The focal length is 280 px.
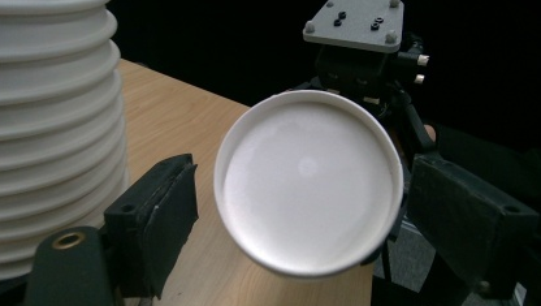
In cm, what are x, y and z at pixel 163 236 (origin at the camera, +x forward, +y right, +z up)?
(7.4, -2.8, -2.2)

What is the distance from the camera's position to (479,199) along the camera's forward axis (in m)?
0.066

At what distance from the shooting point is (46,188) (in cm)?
11.0

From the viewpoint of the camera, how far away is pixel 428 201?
0.083 meters

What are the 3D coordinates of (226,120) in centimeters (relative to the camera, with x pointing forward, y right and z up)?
(50.2, -7.7, 5.8)

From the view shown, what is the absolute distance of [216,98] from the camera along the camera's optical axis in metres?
0.559

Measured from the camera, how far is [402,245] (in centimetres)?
112.6

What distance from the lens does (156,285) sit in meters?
0.071

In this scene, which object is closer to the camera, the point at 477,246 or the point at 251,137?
the point at 477,246

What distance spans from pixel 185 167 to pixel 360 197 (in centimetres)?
6.5

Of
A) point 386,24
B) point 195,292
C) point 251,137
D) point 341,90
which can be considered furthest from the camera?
point 195,292

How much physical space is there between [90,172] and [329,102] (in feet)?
0.351

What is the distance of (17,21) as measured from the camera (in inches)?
3.37

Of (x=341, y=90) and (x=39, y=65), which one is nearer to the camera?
(x=39, y=65)

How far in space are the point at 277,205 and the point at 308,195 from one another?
0.042ft

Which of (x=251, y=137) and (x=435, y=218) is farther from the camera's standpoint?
(x=251, y=137)

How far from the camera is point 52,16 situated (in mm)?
91

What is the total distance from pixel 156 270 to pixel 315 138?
0.074 m

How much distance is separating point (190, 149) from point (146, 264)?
36.4 centimetres

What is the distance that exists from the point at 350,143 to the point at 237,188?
0.049 m

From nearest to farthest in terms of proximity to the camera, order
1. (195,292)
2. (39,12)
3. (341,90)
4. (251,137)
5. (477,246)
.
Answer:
(477,246)
(39,12)
(251,137)
(341,90)
(195,292)

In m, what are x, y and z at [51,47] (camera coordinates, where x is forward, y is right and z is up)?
(0.092, -0.072, 0.034)

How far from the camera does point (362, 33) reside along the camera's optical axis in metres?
0.158
